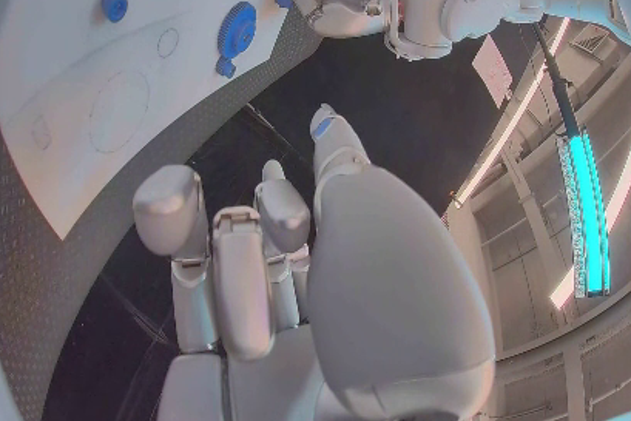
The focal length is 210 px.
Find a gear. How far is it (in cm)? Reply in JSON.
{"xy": [235, 31], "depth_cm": 19.1}
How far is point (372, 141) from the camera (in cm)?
108.3
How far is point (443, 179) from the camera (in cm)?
115.6
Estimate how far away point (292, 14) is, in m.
0.341
